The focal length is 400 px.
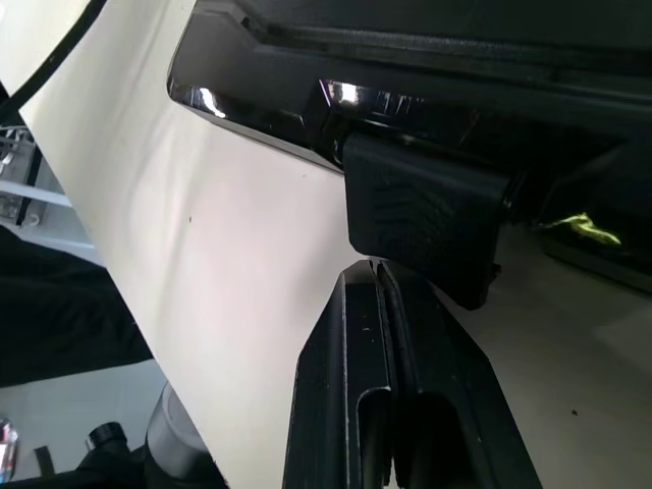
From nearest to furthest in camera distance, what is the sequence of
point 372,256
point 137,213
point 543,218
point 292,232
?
1. point 543,218
2. point 372,256
3. point 292,232
4. point 137,213

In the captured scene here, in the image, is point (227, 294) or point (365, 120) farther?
point (227, 294)

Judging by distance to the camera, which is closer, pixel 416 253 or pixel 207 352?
pixel 416 253

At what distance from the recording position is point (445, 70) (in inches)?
2.67

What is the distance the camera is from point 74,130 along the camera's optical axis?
22.7 centimetres

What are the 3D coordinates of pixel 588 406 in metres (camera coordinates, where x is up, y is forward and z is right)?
(-0.029, 0.071, 0.048)

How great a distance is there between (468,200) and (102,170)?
0.633 ft

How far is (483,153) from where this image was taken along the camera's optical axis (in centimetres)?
6.5

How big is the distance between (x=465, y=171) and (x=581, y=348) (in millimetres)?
39

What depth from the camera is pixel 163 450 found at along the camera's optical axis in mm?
308

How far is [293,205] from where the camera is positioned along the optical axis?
120 mm

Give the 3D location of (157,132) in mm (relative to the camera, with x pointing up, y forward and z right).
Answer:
(49, 175, -72)

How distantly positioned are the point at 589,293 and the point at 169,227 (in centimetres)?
14.0

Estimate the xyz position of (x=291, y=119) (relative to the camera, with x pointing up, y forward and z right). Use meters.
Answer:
(0.026, 0.083, -0.006)

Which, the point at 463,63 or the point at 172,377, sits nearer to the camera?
the point at 463,63

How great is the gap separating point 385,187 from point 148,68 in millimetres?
163

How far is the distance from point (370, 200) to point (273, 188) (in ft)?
0.178

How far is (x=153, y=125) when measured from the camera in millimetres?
178

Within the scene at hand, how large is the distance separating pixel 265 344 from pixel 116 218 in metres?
0.111

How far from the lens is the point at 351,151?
0.076m

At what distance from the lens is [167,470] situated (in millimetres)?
307

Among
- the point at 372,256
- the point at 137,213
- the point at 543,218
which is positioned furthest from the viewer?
the point at 137,213

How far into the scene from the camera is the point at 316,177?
0.377 feet
